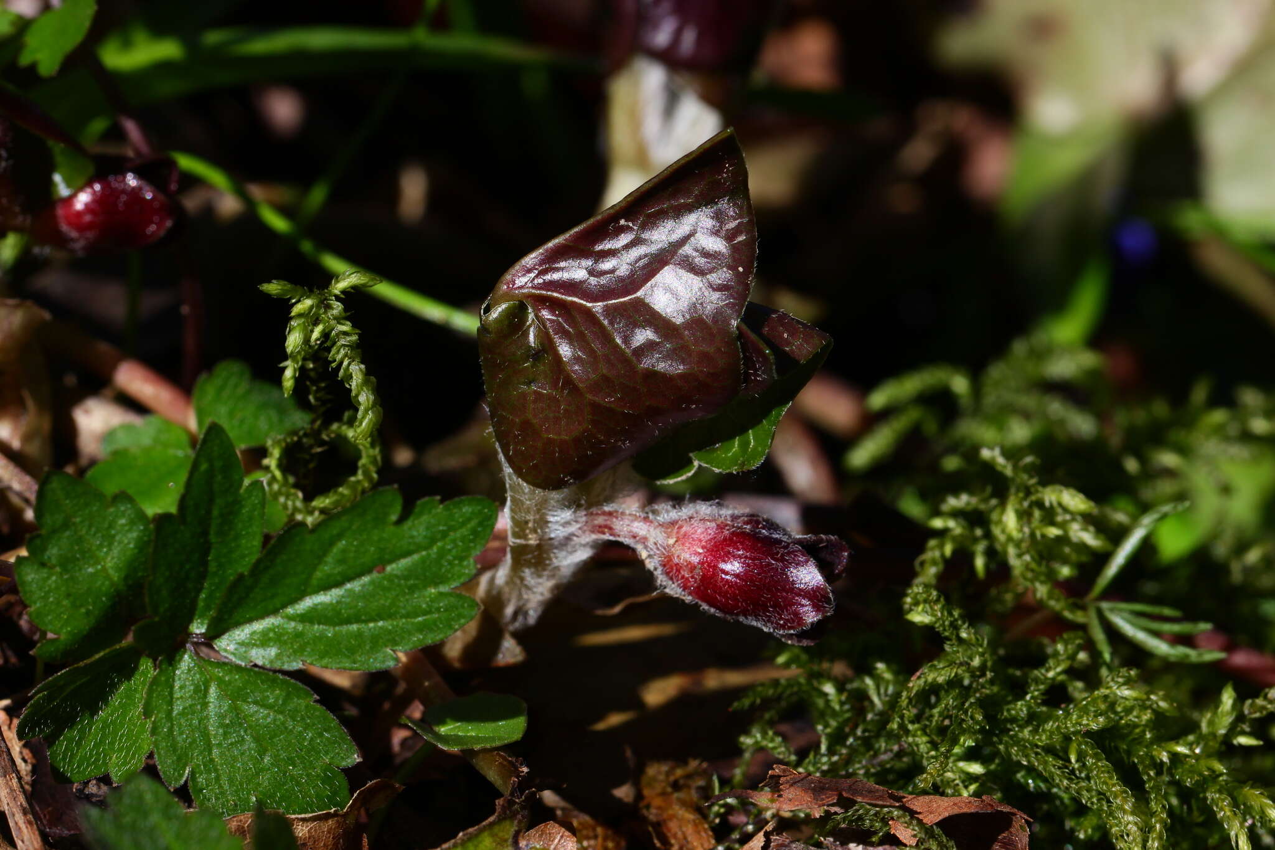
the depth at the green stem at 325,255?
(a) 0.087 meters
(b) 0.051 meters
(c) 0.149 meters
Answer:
c
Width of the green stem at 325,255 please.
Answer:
0.002 meters
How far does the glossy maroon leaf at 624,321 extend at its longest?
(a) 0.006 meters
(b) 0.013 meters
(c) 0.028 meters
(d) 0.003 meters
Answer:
c
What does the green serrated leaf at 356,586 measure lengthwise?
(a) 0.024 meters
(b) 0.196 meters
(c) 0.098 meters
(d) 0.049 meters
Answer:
a
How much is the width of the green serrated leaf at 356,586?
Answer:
0.013 meters
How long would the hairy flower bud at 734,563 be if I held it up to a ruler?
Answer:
0.020 meters
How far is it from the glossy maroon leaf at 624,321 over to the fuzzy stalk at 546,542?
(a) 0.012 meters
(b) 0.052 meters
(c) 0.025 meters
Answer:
c
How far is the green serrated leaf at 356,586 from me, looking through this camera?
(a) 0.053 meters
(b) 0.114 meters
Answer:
b
